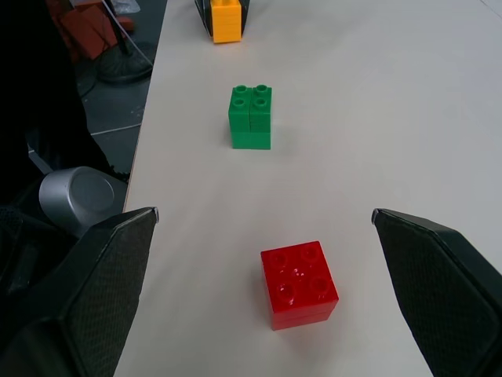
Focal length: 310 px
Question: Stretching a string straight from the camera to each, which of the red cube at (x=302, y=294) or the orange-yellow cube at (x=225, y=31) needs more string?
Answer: the orange-yellow cube

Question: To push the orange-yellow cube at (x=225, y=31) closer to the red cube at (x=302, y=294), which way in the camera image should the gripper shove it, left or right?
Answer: right

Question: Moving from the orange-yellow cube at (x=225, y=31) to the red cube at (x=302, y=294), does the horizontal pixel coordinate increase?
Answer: yes

